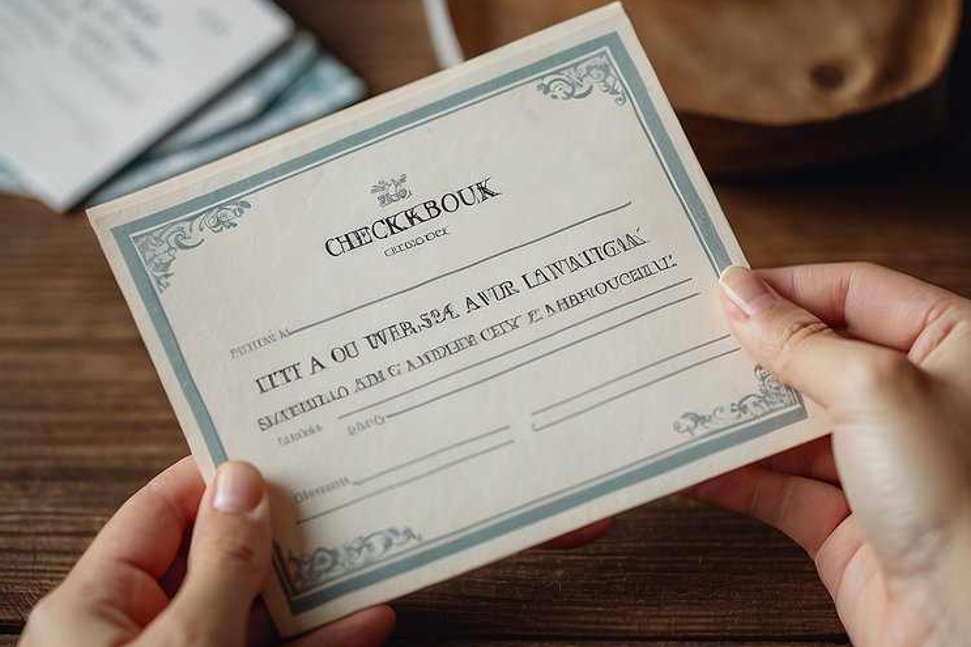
The estimated depth of the white paper card at pixel column 450, row 318 from the camera is 15 in.
The scene depth at the point at column 345, row 279 is 16 in.
Seen from the camera, the point at column 467, row 543 lies at a depth of 15 in.
Measured from the camera, the point at column 455, row 263 is 16 in away.
The point at column 661, row 220 has a depth from the camera of 16 in.
